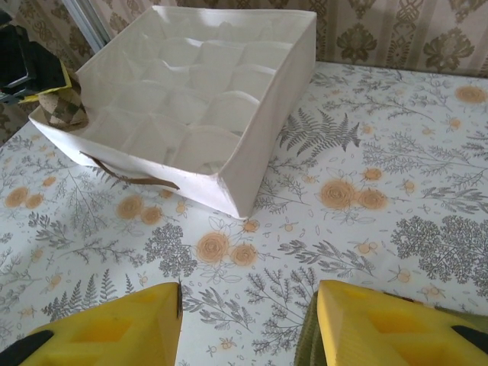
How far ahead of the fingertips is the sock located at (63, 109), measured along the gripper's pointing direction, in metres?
0.335
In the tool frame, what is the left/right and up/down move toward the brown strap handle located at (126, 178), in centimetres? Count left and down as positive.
(16.6, 9.7)
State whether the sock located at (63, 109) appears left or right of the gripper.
left
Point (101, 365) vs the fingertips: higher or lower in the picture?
lower
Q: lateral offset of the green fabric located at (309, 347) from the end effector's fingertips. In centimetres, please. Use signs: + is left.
-6.1
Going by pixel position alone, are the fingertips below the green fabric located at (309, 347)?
no
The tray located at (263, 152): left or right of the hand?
right
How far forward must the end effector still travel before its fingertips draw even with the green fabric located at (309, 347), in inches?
4.8
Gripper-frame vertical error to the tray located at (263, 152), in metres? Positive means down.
0.056
